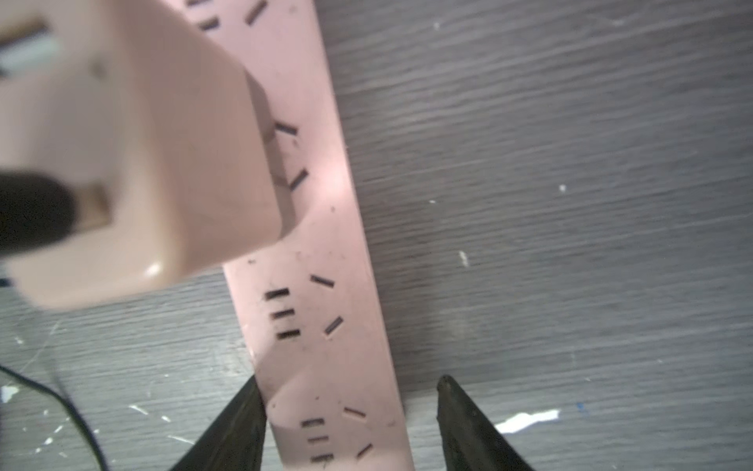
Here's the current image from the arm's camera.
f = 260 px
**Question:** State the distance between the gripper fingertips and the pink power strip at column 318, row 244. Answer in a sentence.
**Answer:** The distance separating the pink power strip at column 318, row 244 from the fingertips is 0.053 meters.

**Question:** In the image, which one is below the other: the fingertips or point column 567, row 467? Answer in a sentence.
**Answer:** In the image, point column 567, row 467 is below the fingertips.

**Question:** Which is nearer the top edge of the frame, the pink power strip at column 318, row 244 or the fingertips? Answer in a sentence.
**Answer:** The pink power strip at column 318, row 244 is closer to the top edge than the fingertips.

